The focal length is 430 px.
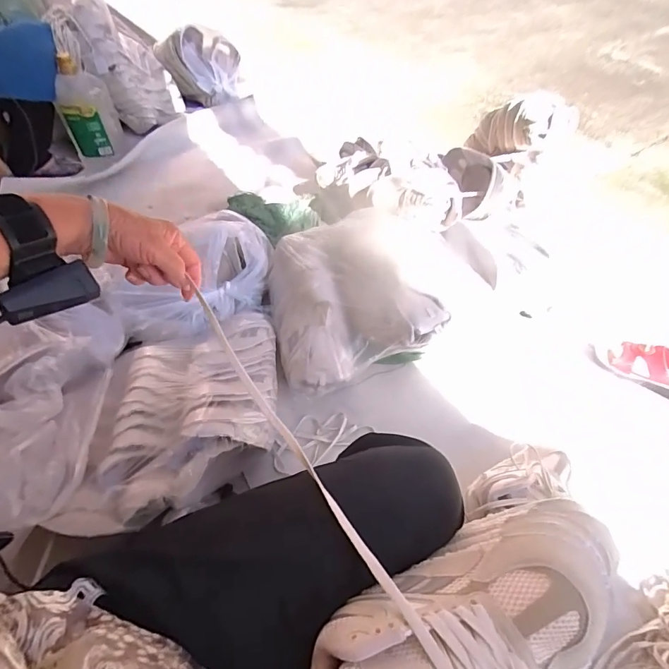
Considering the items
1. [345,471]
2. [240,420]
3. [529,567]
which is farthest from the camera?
[240,420]

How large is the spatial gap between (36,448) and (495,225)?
102.5 cm

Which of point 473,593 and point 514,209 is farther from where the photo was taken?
point 514,209

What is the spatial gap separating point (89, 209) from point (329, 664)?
39.7 centimetres

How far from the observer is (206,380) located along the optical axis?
2.347 ft

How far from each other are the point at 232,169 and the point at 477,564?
5.528ft

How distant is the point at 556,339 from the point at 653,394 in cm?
21.9

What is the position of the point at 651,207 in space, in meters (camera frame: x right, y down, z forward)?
(1.091, -0.436, 1.465)

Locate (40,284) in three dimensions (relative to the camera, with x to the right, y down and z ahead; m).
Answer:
(-0.238, -0.041, 0.344)

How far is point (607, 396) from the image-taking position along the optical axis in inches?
35.79

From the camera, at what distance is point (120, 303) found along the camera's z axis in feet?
2.778

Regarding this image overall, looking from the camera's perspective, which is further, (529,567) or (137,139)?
(137,139)

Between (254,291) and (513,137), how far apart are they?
2.634ft

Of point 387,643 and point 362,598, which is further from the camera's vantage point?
point 362,598

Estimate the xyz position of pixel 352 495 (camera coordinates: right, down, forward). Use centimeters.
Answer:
(1.5, 13.9, 36.6)

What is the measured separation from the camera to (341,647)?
0.270 metres

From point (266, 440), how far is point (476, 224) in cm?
72.2

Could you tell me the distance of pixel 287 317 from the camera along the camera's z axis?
90.1cm

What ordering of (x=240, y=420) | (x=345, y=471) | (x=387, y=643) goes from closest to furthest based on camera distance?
(x=387, y=643), (x=345, y=471), (x=240, y=420)

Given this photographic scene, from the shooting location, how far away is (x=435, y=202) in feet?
3.259

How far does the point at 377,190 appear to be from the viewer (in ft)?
3.402

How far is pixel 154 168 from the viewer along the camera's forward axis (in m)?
1.555

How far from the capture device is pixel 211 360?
0.754 meters
